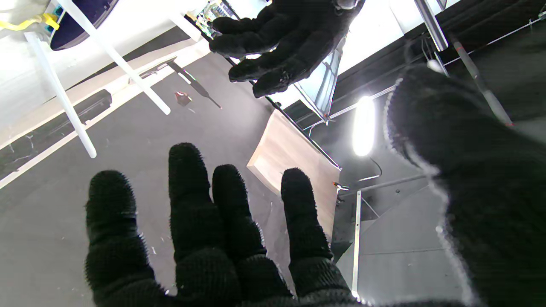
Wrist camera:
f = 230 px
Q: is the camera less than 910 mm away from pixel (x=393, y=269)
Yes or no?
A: no
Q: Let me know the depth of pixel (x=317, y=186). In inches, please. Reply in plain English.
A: The depth of pixel (x=317, y=186) is 48.8 in.
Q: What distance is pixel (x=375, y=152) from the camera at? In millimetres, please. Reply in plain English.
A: The z-distance from the camera to pixel (x=375, y=152) is 3627 mm.
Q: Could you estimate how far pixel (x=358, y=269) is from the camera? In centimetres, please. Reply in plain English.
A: The range from the camera to pixel (x=358, y=269) is 216.6 cm.
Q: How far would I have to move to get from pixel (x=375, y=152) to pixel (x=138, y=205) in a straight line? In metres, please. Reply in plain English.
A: A straight line from pixel (x=375, y=152) to pixel (x=138, y=205) would be 3.621 m long.
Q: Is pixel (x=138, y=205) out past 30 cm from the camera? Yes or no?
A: yes
